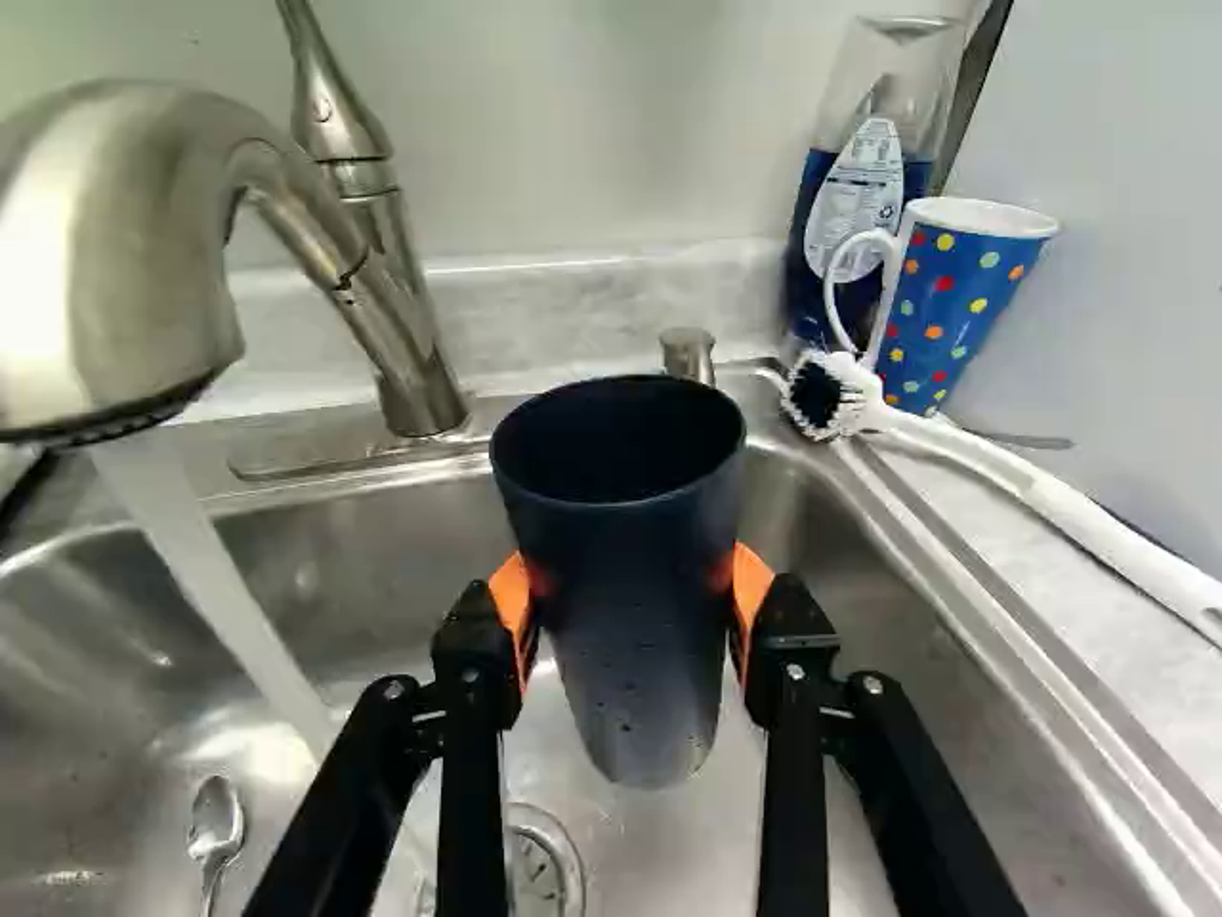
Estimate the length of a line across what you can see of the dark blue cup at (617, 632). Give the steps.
Real size ≈ 16.5 cm
Edges: (617, 377), (617, 780)
Apparent size = 780 − 377 = 403 px
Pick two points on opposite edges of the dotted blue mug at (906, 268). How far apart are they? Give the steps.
Real size ≈ 10.8 cm
Edges: (856, 235), (991, 325)
Apparent size = √((991 − 856)² + (325 − 235)²) = 162 px
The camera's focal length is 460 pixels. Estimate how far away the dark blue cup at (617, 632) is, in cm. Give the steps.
Depth = focal length × real size / apparent size = 460 × 16.5 / 403 = 18.8 cm
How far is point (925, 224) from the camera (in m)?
0.283
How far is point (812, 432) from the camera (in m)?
0.334
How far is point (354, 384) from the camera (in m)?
0.371
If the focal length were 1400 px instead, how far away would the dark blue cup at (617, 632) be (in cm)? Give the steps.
Depth = focal length × real size / apparent size = 1400 × 16.5 / 403 = 57.3 cm
